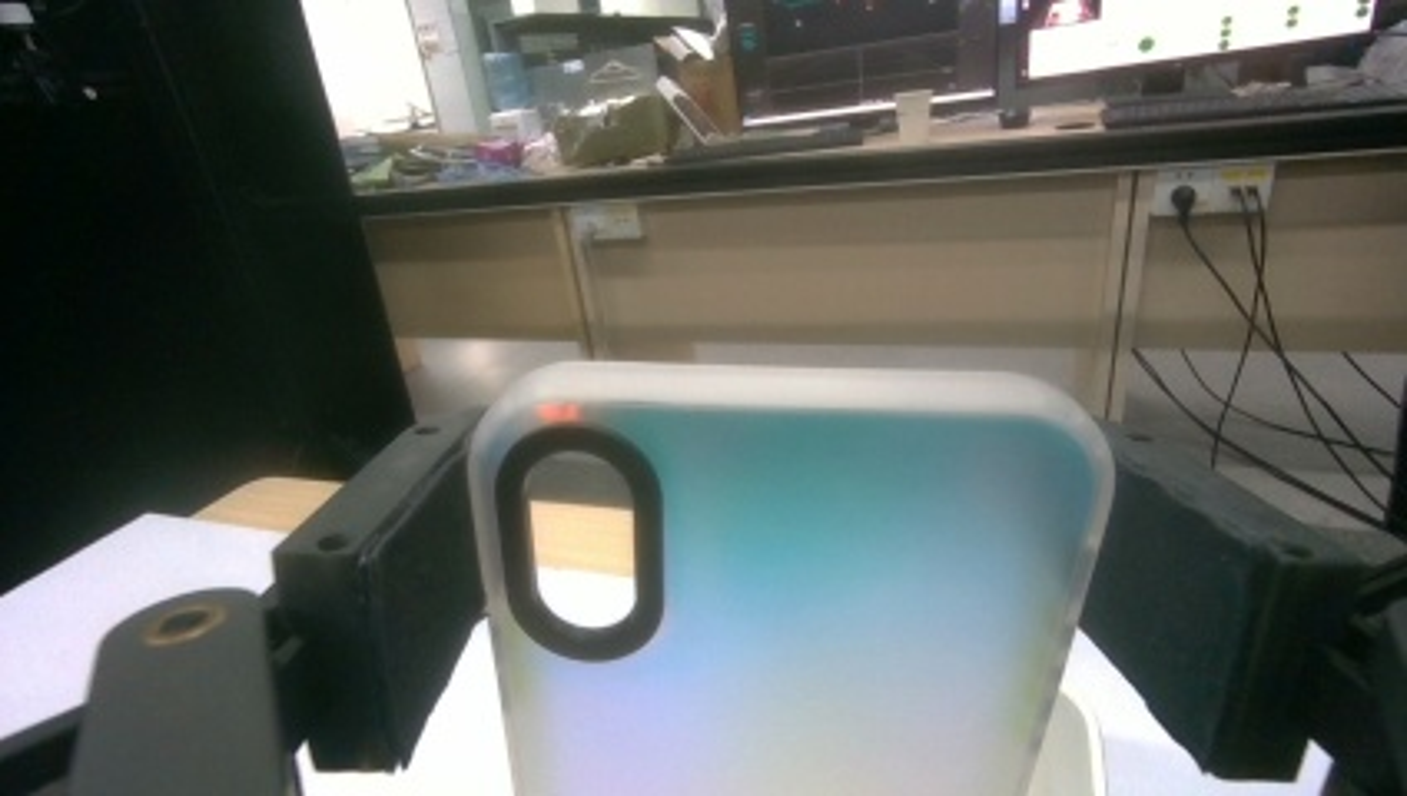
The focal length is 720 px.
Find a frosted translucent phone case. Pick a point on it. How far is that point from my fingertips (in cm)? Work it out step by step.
Where the fingertips would meet: pixel (760, 440), depth: about 11.2 cm
Frosted translucent phone case: pixel (881, 505), depth: about 7.0 cm
Ahead = object depth - fingertip depth = 7.0 - 11.2 = -4.2 cm
Right of the fingertips: about 0.8 cm
Down from the fingertips: about 0.4 cm
Straight-line distance = sqrt(ahead^2 + right^2 + down^2) = sqrt((-4.2)^2 + 0.8^2 + 0.4^2) = 4.3 cm
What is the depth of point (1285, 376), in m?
1.50
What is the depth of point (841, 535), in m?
0.07
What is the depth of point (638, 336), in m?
1.79
